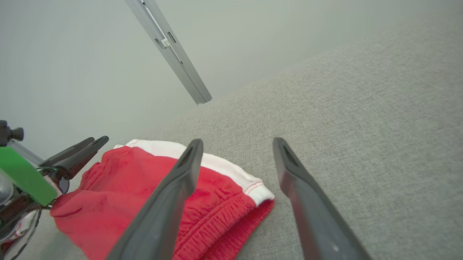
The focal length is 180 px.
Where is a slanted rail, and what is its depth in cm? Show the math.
Pixel: (170, 51)
Endpoints: (161, 54), (179, 42)
Span in pixels = sqrt((179 - 161)^2 + (54 - 42)^2) = 22 px
Actual span: about 7.5 cm
Distance = focal length * actual span / span in pixels = 180 * 7.5 / 22 = 61.4 cm
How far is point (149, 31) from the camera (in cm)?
55.2
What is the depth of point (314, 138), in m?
0.174
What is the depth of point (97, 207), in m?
0.185
